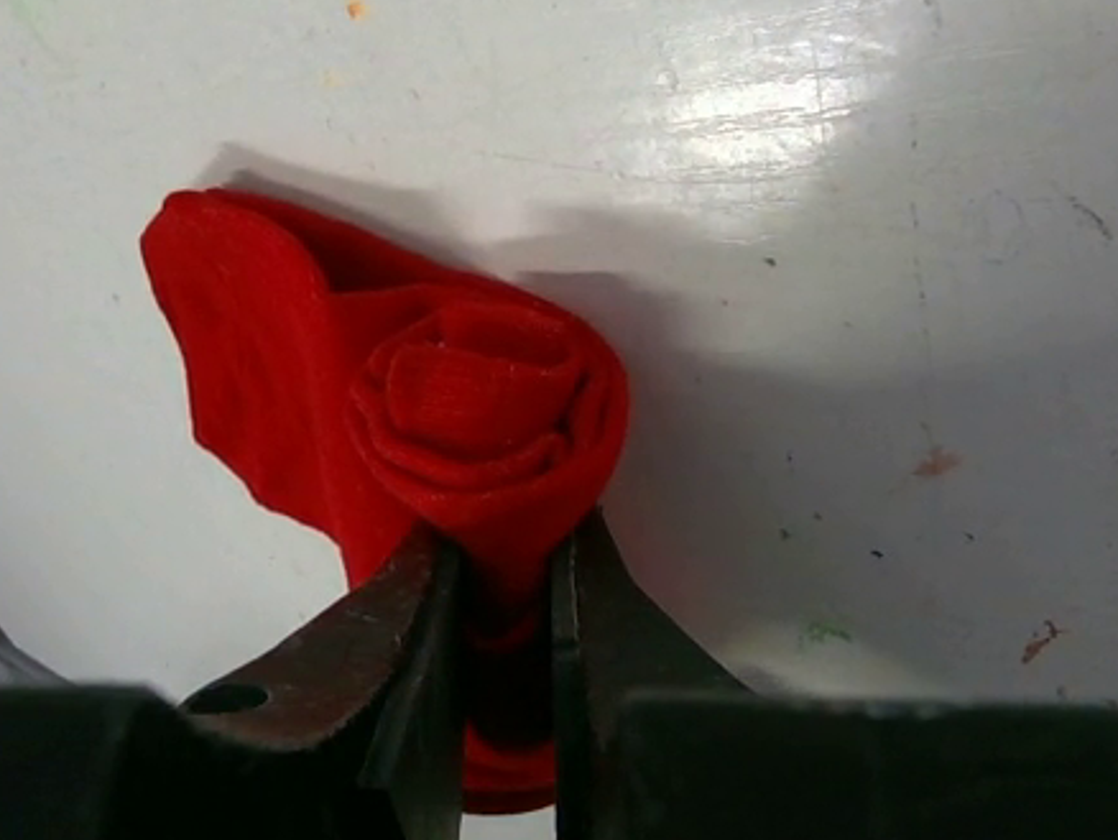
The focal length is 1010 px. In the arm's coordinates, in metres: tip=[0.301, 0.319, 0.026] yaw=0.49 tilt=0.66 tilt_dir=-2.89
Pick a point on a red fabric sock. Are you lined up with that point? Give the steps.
Red fabric sock: pixel (384, 391)
Where the gripper would land, going straight down: (574, 458)
Gap right in the image ≈ -0.016 m
Gap up in the image ≈ 0.022 m
Image right, in the arm's axes = (cos(yaw), sin(yaw)) = (cos(0.49), sin(0.49)) = (0.882, 0.471)
Image up, in the arm's axes = (-sin(yaw), cos(yaw)) = (-0.471, 0.882)
Move = gap right × image right + gap up × image up = -0.016 × (0.882, 0.471) + 0.022 × (-0.471, 0.882) = (-0.024, 0.012) m
Goal = tip + move = (0.301, 0.319) + (-0.024, 0.012) = (0.277, 0.331) m
Distance to move = √((-0.024)² + 0.012²) = 0.027 m
Lined up (within 0.02 m)? 0.027 ≥ 0.02, so no
